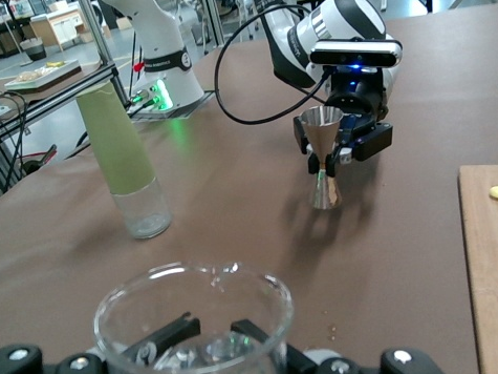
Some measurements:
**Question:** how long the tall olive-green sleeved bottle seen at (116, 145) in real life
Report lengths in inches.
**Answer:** Roughly 9.2 in.

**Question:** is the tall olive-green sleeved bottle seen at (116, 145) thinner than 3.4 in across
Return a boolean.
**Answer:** true

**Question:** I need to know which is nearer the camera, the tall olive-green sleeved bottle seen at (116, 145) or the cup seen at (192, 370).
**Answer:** The cup, I think.

